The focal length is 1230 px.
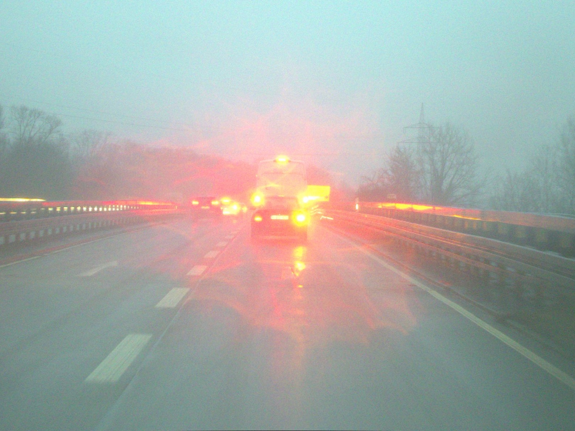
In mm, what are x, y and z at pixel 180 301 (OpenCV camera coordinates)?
(-1448, 1155, 16703)

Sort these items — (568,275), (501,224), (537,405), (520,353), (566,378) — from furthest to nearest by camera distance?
(501,224), (568,275), (520,353), (566,378), (537,405)

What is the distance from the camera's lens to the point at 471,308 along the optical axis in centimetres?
1608

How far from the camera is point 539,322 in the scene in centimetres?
1383

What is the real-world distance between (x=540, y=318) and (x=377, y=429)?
6.45 m

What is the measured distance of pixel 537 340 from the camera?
12252 mm

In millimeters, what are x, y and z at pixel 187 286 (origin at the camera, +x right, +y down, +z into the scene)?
(-1536, 1077, 18838)

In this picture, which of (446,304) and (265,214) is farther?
(265,214)

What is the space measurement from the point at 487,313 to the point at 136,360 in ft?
18.3

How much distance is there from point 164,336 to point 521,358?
3.57 m

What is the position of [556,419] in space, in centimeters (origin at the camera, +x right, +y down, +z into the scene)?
(179, 135, 823)

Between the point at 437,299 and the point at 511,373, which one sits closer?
the point at 511,373

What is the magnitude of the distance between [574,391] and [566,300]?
4355 millimetres

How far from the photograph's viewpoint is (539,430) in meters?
8.03

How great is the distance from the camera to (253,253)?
35.4 m

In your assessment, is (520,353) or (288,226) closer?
(520,353)

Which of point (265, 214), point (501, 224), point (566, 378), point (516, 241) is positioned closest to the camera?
point (566, 378)

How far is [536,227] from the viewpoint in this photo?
17765 mm

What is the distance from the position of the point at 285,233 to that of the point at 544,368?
2447cm

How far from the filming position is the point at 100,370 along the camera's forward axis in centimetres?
1018

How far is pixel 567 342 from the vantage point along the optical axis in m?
12.2

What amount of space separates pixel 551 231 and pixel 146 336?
21.6 ft

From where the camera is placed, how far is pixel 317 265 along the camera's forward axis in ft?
116
